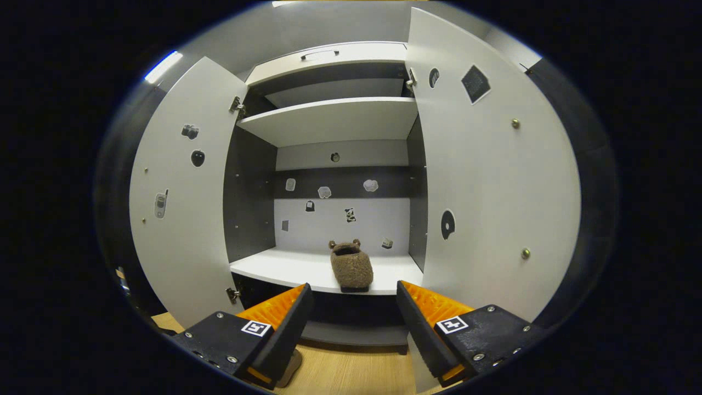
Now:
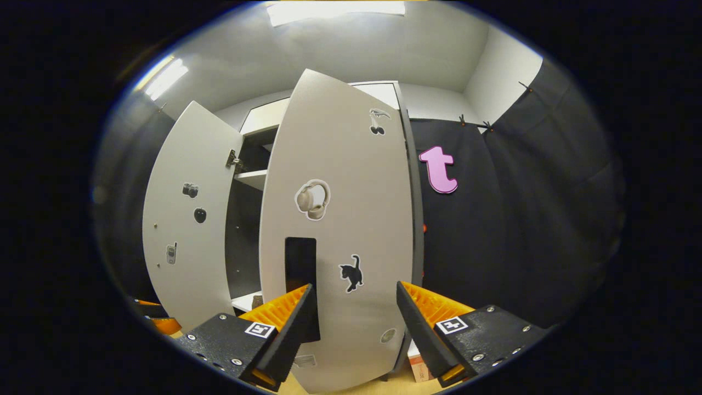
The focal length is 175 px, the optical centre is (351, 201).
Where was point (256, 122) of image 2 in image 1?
[262, 74]
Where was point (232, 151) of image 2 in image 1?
[237, 98]
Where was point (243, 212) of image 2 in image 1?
[244, 160]
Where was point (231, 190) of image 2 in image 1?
[233, 135]
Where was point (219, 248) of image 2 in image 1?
[216, 198]
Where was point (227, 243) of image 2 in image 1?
[226, 193]
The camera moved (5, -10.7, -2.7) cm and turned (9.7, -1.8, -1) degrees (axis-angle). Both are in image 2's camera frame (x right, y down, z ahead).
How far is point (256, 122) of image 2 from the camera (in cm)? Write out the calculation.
Match in image 1: (262, 74)
Lens distortion: too large to triangulate
Depth by eye ≈ 46.4 cm
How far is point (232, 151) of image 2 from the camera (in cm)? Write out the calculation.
Match in image 1: (237, 98)
Lens distortion: too large to triangulate
Depth by eye ≈ 42.1 cm
